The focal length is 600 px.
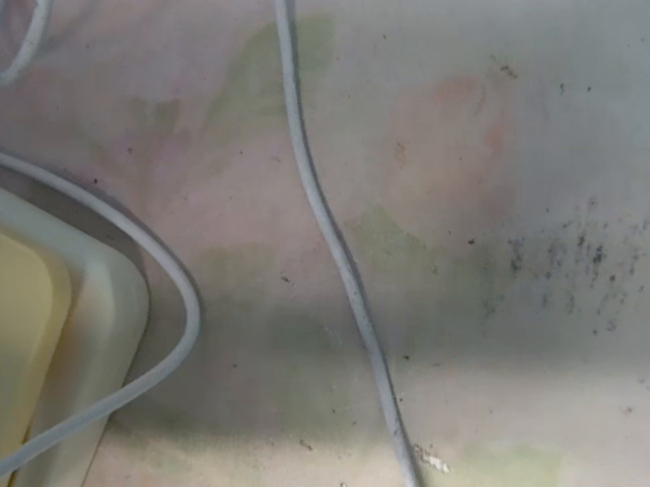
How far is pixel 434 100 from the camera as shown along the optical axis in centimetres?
18.2

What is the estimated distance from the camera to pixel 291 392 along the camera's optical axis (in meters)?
0.19

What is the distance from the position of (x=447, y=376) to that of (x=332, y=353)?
0.120ft

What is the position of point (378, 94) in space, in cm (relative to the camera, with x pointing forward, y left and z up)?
(18.8, -1.8, 4.3)

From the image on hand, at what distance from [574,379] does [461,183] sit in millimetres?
62

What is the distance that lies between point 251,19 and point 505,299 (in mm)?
118

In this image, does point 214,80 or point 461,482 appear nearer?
point 461,482

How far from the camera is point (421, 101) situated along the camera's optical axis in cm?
18.4

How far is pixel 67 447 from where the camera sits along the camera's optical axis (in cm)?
19.5

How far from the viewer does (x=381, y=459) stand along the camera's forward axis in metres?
0.18

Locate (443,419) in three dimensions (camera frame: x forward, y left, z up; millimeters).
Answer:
(176, -36, -49)

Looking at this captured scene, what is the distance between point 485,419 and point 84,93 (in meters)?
0.17

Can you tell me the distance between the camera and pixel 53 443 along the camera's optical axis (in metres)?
0.19

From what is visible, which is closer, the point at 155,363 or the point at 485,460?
the point at 485,460

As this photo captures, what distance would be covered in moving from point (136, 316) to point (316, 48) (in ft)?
0.33

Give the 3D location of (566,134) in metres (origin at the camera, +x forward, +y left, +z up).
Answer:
(0.170, -0.072, 0.030)

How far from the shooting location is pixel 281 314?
194mm

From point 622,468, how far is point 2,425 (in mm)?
177

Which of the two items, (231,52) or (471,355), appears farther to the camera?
(231,52)

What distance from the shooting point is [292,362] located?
0.19 meters

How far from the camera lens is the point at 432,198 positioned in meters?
0.18
